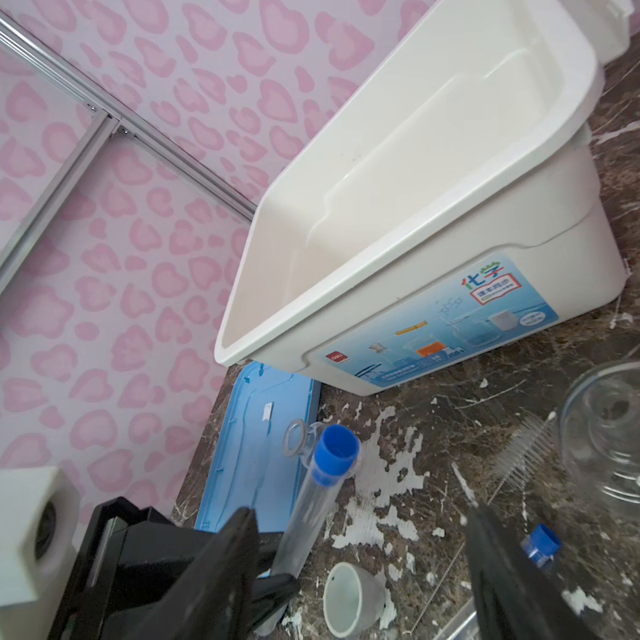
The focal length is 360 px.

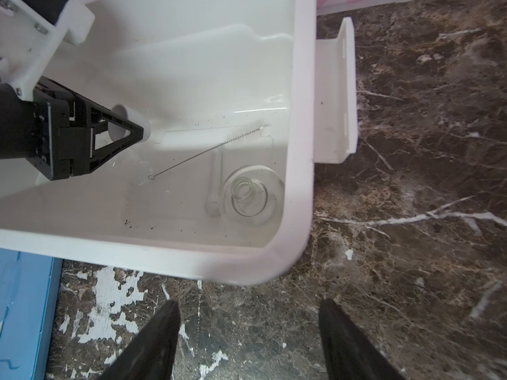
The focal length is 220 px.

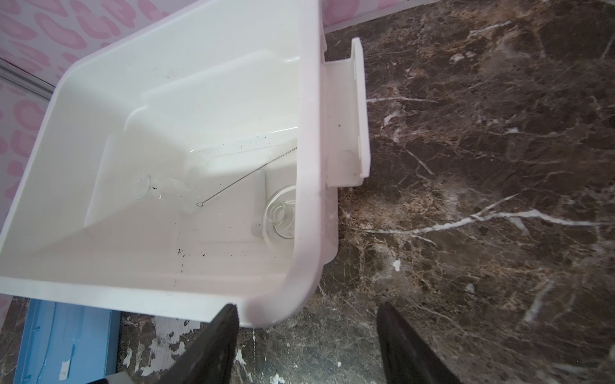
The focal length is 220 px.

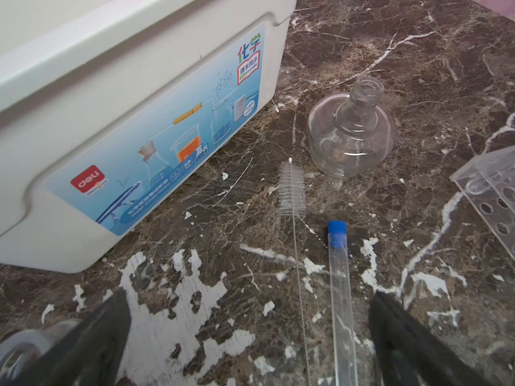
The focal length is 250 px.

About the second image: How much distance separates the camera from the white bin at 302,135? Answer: 4.4 in
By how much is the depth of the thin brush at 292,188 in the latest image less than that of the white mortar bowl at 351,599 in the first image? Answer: 2.2 in
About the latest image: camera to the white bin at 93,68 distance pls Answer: 4.4 in
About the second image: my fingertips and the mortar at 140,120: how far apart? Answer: 9.9 in
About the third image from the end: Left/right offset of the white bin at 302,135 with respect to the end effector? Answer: right by 1.2 in
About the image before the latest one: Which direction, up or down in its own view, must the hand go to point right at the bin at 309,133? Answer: up
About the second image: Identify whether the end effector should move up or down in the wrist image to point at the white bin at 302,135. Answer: up
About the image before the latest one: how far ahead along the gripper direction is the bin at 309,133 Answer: 2.2 in
